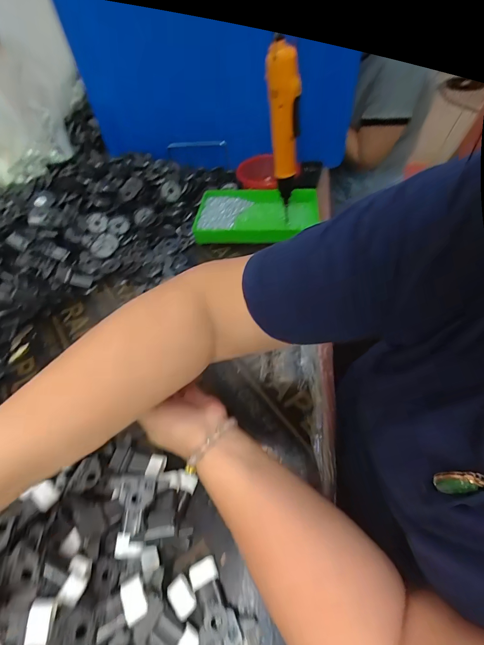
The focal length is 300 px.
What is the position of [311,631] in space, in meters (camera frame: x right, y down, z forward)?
(0.052, 0.231, 0.227)

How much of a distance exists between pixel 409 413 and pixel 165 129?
73.8cm

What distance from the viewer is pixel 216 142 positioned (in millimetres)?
752

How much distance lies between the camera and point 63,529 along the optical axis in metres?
0.30

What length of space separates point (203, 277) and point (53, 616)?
1.003 ft

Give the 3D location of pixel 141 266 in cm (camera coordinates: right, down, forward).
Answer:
(-19.2, -10.7, 57.8)

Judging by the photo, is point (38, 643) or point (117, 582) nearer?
point (38, 643)

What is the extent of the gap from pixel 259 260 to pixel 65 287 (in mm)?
419

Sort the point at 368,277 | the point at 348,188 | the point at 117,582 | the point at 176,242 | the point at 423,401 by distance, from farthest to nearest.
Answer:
the point at 348,188 → the point at 176,242 → the point at 117,582 → the point at 368,277 → the point at 423,401

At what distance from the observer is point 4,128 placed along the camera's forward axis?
779mm

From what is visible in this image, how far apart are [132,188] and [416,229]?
0.59 m

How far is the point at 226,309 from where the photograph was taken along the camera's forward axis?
302 millimetres

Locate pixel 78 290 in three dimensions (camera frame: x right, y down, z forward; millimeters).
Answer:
(-296, -57, 550)

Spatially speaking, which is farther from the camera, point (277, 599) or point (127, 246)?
point (127, 246)

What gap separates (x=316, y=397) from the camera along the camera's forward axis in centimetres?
40.7

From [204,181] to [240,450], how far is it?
23.82 inches

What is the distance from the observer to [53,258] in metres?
0.54

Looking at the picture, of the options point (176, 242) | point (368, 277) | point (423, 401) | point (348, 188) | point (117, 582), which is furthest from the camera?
point (348, 188)

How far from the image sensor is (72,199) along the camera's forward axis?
2.008 feet

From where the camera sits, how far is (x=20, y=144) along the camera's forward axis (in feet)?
2.69

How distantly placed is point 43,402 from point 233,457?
17.4 centimetres

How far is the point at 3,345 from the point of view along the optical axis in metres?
0.48
